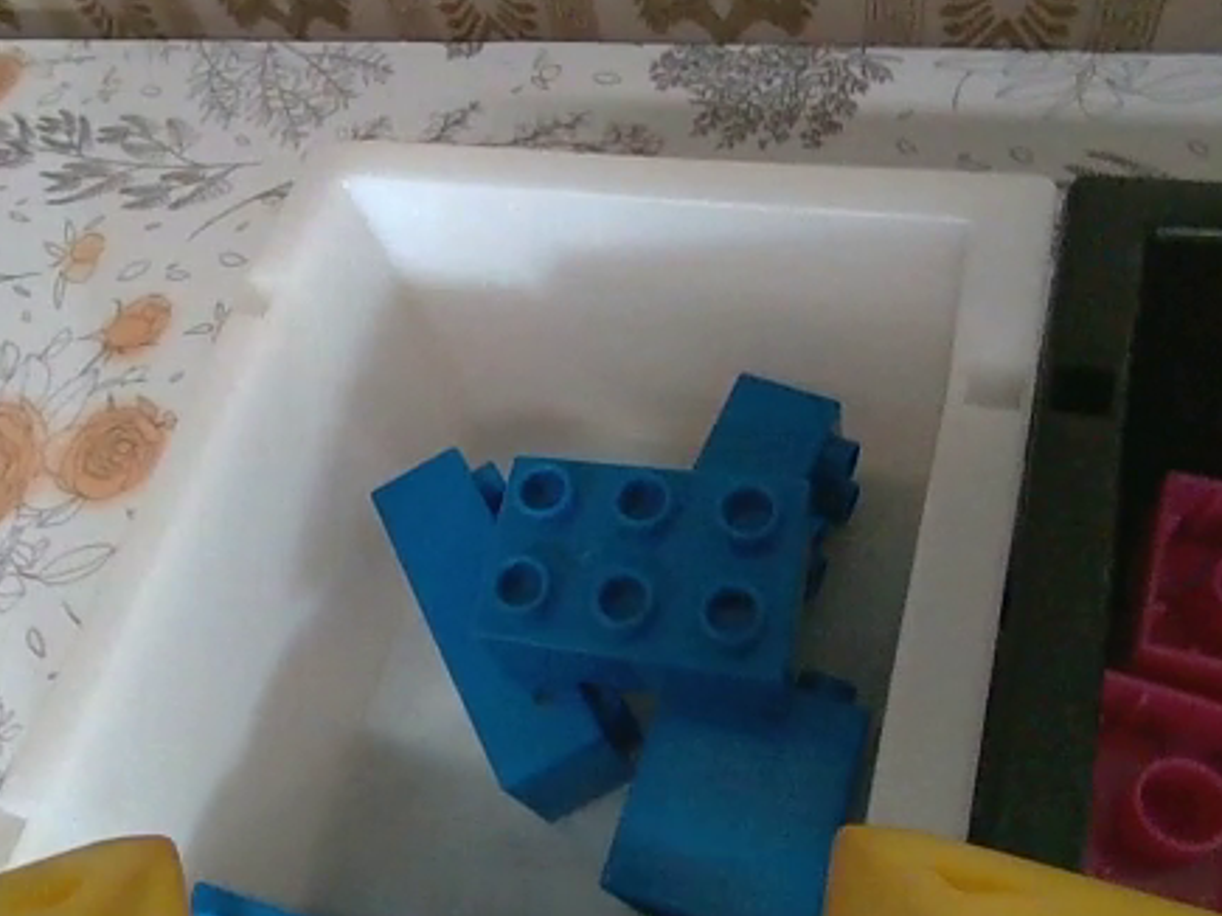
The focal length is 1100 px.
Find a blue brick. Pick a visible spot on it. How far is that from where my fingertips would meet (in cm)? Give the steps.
Where the fingertips would meet: pixel (508, 886), depth ≈ 9.3 cm
Blue brick: pixel (633, 580), depth ≈ 16.8 cm
Ahead = object depth − fingertip depth = 16.8 − 9.3 = 7.5 cm
Right of the fingertips ≈ 2.0 cm
Down from the fingertips ≈ -1.8 cm
Distance = √(ahead² + right² + down²) = √(7.5² + 2.0² + (-1.8)²) = 8.0 cm
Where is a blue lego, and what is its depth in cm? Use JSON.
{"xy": [740, 799], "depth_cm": 16.5}
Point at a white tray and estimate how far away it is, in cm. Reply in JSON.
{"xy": [490, 302], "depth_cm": 20.5}
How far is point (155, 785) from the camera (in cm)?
16.7
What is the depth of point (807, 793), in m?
0.163
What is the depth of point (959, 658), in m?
0.125
